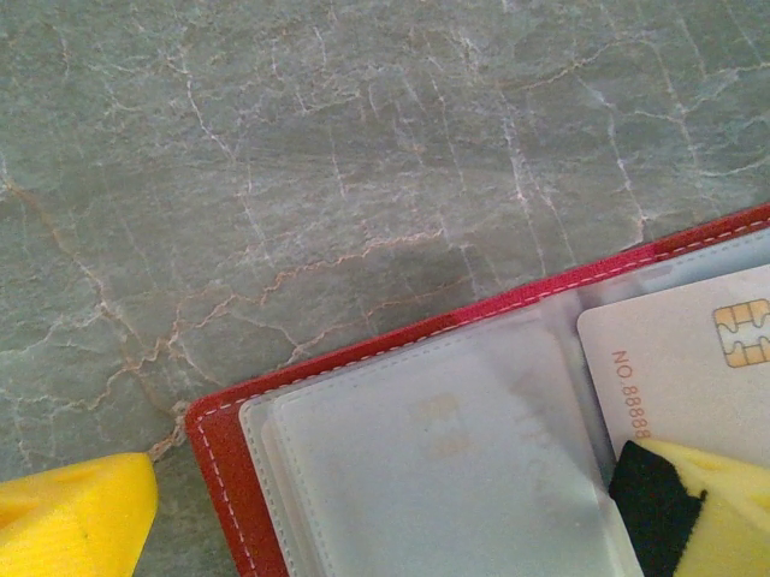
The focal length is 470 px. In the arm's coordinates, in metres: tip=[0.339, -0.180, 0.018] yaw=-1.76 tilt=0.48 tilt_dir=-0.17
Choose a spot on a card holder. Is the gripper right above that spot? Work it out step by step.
Card holder: pixel (327, 465)
Where the gripper would land: (385, 463)
Gap right in the picture: about -0.011 m
Gap up in the picture: about 0.000 m
Picture right, in the arm's axes = (cos(yaw), sin(yaw)) = (cos(-1.76), sin(-1.76)) = (-0.188, -0.982)
Picture up, in the arm's axes = (-sin(yaw), cos(yaw)) = (0.982, -0.188)
Move = gap right * picture right + gap up * picture up = -0.011 * (-0.188, -0.982) + 0.000 * (0.982, -0.188) = (0.002, 0.011) m
New position = tip + move = (0.339, -0.180) + (0.002, 0.011) = (0.341, -0.169) m
Distance to move = sqrt(0.002^2 + 0.011^2) = 0.011 m
Lined up (within 0.02 m)? 0.011 < 0.02, so yes
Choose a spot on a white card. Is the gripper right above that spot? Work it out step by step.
White card: pixel (677, 355)
Where the gripper would land: (385, 463)
Gap right in the picture: about 0.056 m
Gap up in the picture: about 0.021 m
Picture right, in the arm's axes = (cos(yaw), sin(yaw)) = (cos(-1.76), sin(-1.76)) = (-0.188, -0.982)
Picture up, in the arm's axes = (-sin(yaw), cos(yaw)) = (0.982, -0.188)
Move = gap right * picture right + gap up * picture up = 0.056 * (-0.188, -0.982) + 0.021 * (0.982, -0.188) = (0.010, -0.059) m
New position = tip + move = (0.339, -0.180) + (0.010, -0.059) = (0.349, -0.239) m
Distance to move = sqrt(0.010^2 + (-0.059)^2) = 0.060 m
Lined up (within 0.02 m)? 0.060 >= 0.02, so no
